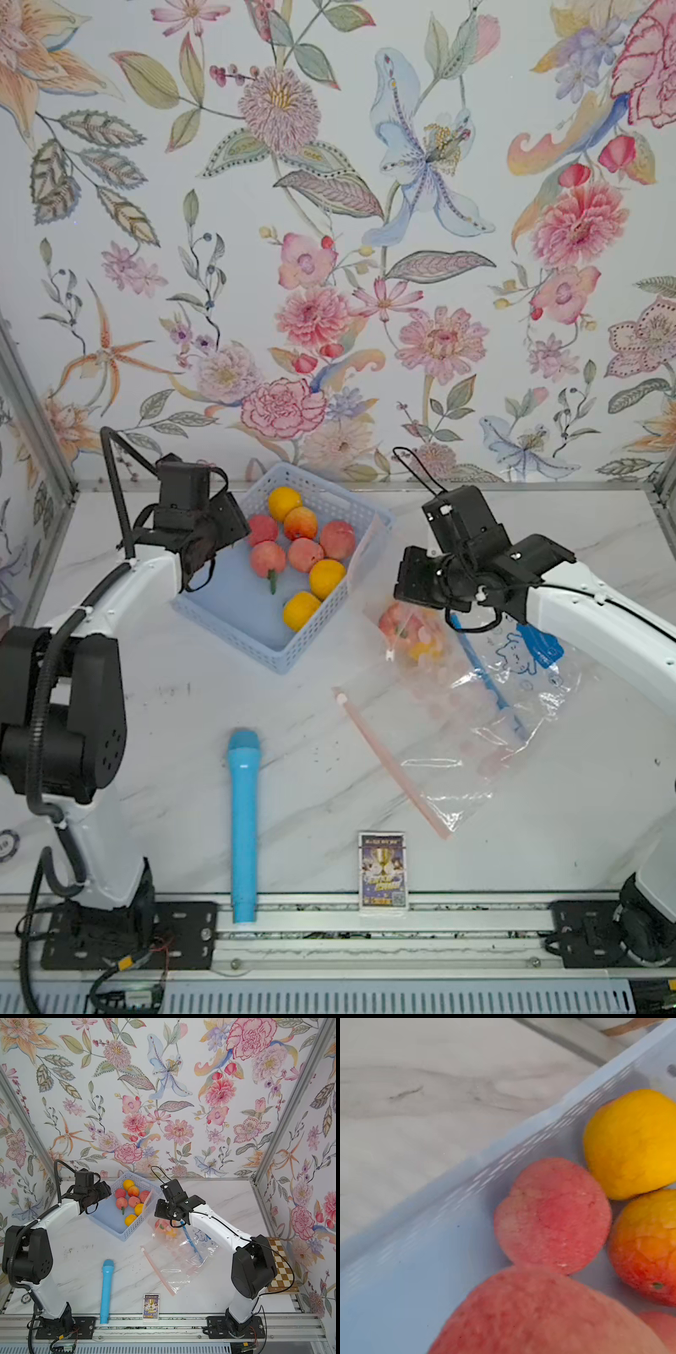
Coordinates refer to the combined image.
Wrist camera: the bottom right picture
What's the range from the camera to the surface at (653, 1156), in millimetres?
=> Looks like 248 millimetres.
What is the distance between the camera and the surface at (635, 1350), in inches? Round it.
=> Its depth is about 3 inches.
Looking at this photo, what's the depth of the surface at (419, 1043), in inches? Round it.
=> Around 11 inches.
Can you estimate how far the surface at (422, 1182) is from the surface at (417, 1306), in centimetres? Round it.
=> Best guess: 6 centimetres.
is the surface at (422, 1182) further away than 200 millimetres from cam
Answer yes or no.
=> Yes
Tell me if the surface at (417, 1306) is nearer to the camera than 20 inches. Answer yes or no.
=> Yes
